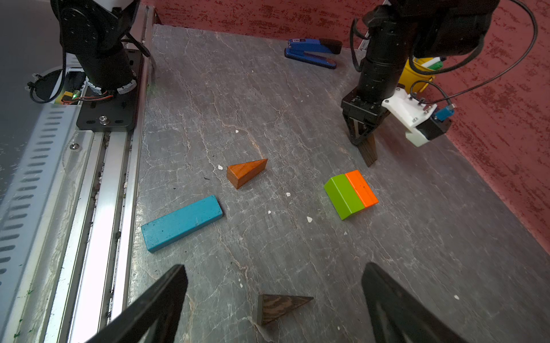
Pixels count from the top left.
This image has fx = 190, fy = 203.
Side to side, the width of the green block near 346,201 is about 4 cm.
